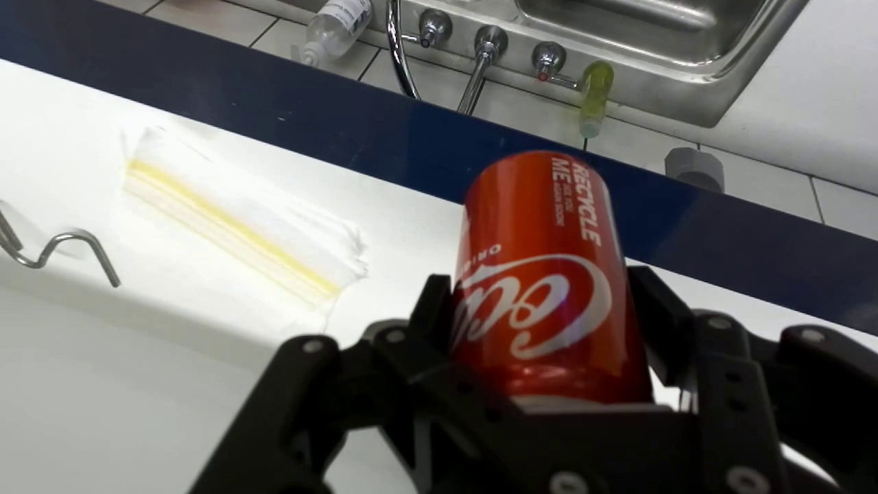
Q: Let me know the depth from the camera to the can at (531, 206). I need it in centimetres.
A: about 15.7 centimetres
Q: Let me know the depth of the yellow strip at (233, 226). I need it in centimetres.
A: about 32.1 centimetres
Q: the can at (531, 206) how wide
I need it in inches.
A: about 2.0 inches
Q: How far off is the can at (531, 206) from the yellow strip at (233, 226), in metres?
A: about 0.231 metres
